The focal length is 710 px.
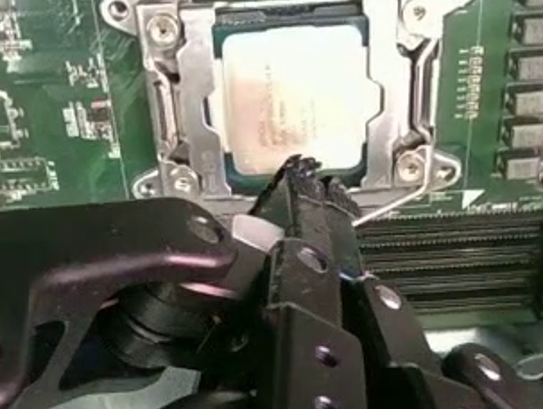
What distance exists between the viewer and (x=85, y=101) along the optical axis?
21.2 centimetres

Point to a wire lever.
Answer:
(402, 200)

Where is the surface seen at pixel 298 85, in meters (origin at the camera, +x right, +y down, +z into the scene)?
(0.007, -0.033, 0.203)

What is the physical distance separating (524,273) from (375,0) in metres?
0.108

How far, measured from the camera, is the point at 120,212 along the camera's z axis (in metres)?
0.104

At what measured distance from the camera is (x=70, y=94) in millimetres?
211

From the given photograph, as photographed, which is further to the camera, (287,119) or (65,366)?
(287,119)

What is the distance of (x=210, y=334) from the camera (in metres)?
0.111

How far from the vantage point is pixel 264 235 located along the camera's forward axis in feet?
0.433

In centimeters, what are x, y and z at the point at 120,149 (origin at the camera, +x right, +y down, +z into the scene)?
(-4.6, -1.7, 21.9)

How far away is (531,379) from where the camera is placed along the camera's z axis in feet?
0.766

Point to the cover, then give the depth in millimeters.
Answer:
[190, 92], 204 millimeters

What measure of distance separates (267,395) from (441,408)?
25 millimetres

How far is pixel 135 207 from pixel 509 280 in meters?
0.171

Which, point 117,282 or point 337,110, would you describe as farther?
point 337,110

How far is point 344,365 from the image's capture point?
0.092 meters

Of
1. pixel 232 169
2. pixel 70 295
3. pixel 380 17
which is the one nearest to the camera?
pixel 70 295

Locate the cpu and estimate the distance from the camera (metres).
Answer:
(293, 92), 0.203 metres

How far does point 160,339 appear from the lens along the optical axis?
10.6 cm
